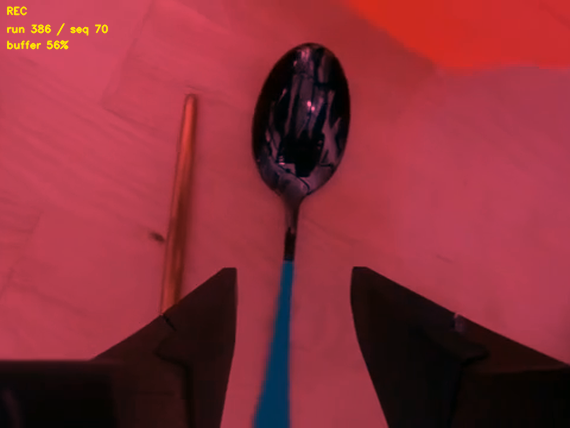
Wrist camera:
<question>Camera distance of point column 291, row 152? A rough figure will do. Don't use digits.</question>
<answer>one hundred thirty-five millimetres</answer>
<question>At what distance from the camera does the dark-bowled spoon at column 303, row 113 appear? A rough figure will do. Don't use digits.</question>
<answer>one hundred thirty millimetres</answer>
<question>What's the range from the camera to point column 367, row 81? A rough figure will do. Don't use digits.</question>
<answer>one hundred forty-five millimetres</answer>
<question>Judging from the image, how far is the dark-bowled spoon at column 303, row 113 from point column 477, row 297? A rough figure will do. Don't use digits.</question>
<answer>one hundred five millimetres</answer>
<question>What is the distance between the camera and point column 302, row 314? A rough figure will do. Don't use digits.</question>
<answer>one hundred fifty-nine millimetres</answer>
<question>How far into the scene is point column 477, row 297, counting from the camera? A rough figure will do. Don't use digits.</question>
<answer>one hundred sixty-two millimetres</answer>
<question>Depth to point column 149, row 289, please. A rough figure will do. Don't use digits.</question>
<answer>one hundred fifty-three millimetres</answer>
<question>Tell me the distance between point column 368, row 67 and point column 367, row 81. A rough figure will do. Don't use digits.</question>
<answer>five millimetres</answer>
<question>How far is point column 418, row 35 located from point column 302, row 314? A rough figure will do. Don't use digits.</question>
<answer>one hundred sixteen millimetres</answer>
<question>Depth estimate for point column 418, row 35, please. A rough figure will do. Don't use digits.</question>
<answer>one hundred forty-four millimetres</answer>
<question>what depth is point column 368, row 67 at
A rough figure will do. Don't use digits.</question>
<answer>one hundred forty-five millimetres</answer>
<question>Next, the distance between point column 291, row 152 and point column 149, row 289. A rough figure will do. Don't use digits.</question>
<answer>eighty-one millimetres</answer>
